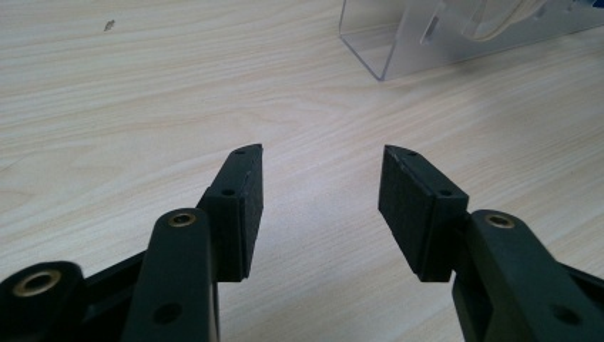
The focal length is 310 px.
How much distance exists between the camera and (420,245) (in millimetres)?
82

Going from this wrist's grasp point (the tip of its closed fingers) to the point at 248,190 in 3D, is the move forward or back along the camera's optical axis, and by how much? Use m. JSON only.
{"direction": "back", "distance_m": 0.026}

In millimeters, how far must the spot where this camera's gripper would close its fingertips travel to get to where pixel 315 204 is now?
56

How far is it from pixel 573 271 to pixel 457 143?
0.489 ft

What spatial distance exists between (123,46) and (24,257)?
0.158 meters

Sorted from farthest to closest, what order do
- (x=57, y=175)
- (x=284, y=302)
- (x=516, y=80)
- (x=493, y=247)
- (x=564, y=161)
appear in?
(x=516, y=80) → (x=564, y=161) → (x=57, y=175) → (x=284, y=302) → (x=493, y=247)

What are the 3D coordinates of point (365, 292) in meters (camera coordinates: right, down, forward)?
(0.029, 0.056, 0.141)

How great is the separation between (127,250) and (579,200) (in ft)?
0.824

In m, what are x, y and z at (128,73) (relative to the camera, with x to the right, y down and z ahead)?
(-0.119, -0.067, 0.210)

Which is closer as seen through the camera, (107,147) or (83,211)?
(83,211)

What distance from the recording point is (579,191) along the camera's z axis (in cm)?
18.8

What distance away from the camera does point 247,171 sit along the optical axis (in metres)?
0.090

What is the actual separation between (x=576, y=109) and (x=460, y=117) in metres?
0.100

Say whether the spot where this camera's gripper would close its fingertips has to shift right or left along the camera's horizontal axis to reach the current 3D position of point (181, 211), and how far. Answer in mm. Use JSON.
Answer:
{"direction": "left", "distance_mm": 39}

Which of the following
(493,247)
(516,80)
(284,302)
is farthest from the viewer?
(516,80)

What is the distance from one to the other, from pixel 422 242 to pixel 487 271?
0.021m

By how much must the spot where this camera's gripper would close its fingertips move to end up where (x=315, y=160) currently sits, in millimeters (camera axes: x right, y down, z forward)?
(-2, -8, 71)

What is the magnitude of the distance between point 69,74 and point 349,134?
190mm

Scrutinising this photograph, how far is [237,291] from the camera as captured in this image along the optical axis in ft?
0.448

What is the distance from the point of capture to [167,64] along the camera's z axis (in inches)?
8.59

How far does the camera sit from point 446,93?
0.753 ft

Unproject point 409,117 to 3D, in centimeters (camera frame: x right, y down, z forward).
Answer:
(7.3, -3.7, 21.1)

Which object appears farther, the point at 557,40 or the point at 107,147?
the point at 557,40

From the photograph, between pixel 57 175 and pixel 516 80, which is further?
pixel 516 80

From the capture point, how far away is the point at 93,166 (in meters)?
0.166

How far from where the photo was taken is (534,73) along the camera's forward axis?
0.840 feet

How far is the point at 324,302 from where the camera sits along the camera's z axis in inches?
5.40
